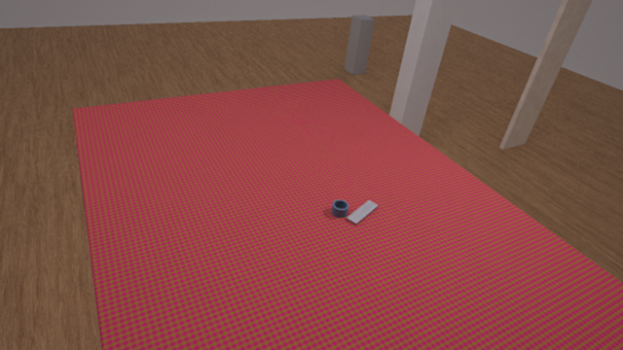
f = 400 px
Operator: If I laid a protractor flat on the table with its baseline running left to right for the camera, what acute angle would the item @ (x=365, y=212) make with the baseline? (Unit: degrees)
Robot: 50 degrees
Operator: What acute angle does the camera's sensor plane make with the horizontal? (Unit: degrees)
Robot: 55 degrees
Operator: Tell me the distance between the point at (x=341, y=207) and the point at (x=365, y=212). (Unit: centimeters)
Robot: 5 centimetres
